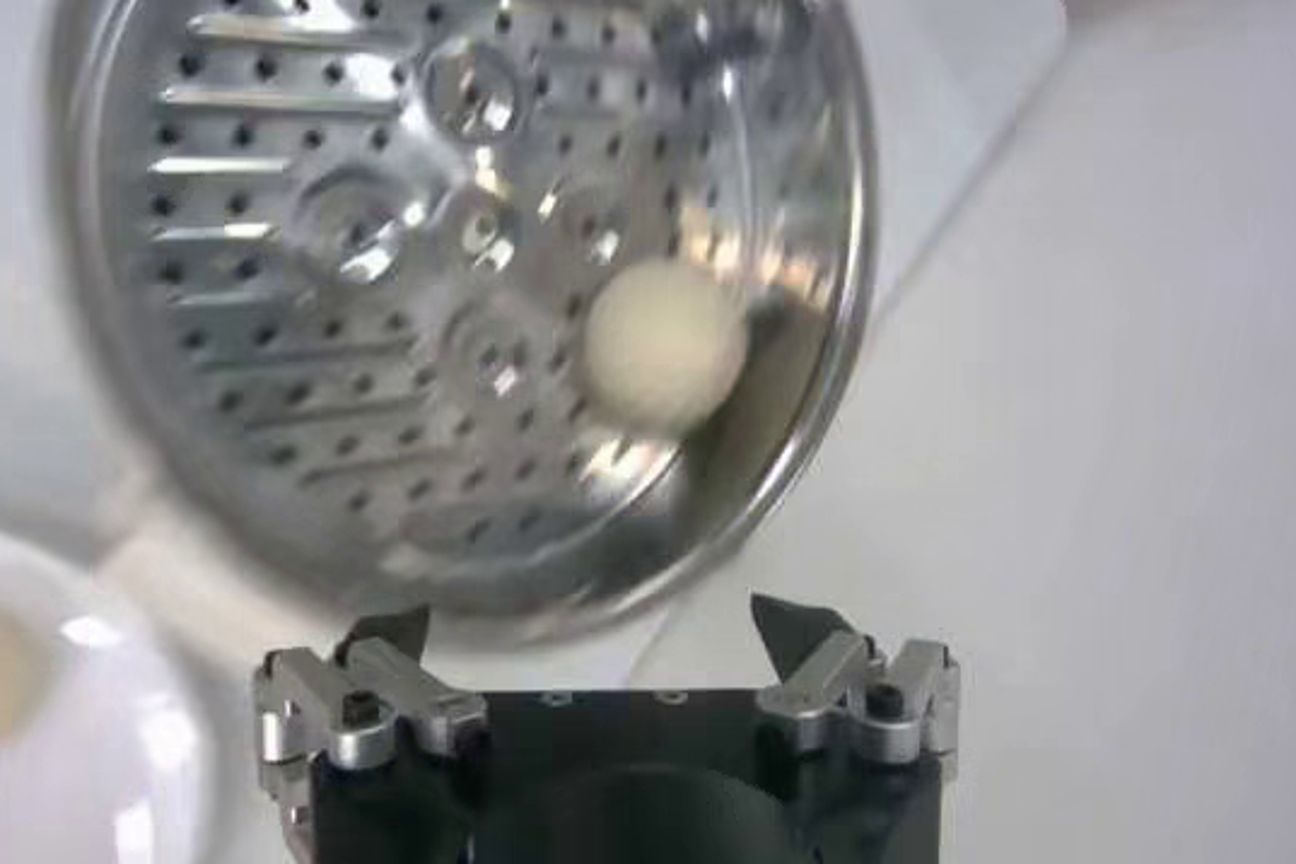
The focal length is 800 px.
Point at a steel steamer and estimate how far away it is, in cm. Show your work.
Position in the image: (264, 433)
Edges: (88, 308), (865, 308)
Apparent span = 865 − 88 = 777 px
Physical span ≈ 28.8 cm
Depth = focal length × physical span / apparent span = 800 × 28.8 / 777 = 29.7 cm
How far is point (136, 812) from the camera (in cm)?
41.7
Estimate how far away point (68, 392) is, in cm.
39.3
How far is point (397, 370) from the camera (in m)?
0.320
